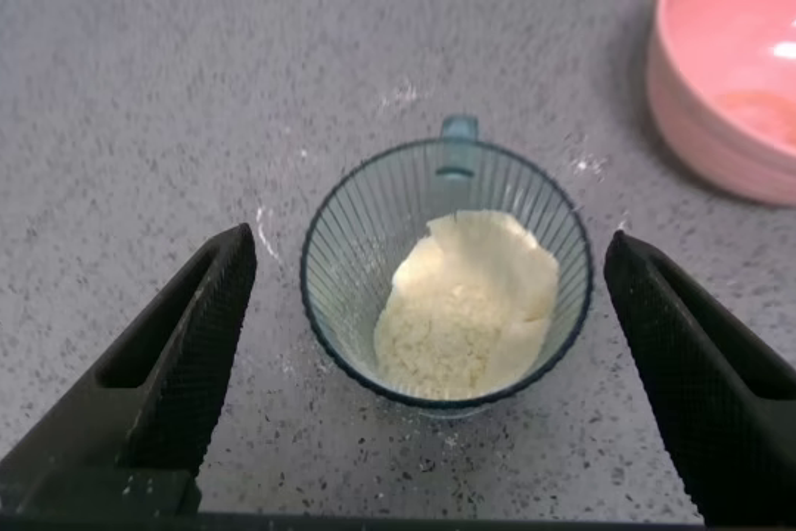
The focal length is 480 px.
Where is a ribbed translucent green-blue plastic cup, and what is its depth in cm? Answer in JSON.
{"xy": [450, 174], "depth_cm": 16.5}
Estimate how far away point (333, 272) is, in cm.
15.4
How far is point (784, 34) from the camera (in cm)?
24.7
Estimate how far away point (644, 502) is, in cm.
20.0
